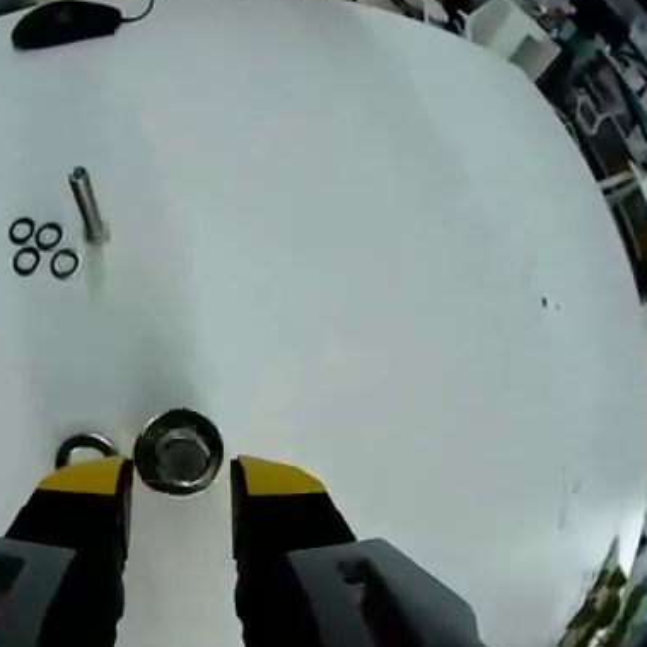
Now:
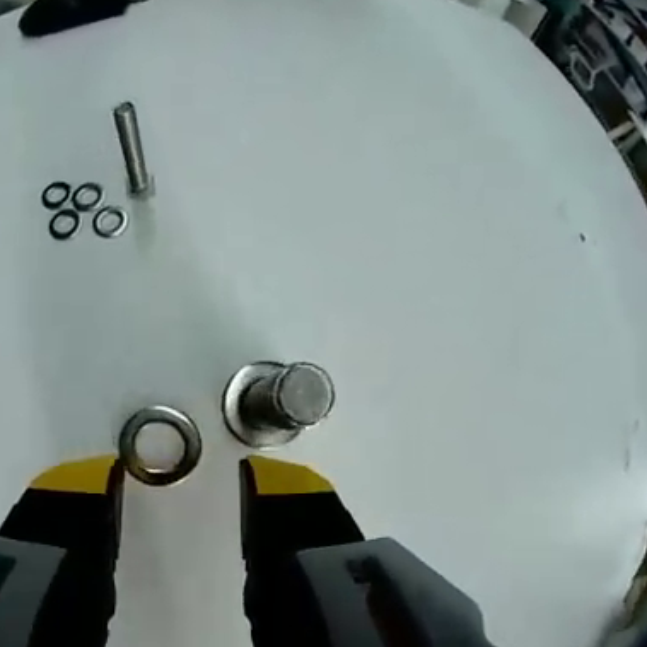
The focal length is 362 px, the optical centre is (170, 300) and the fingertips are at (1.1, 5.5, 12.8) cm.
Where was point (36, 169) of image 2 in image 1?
[8, 200]
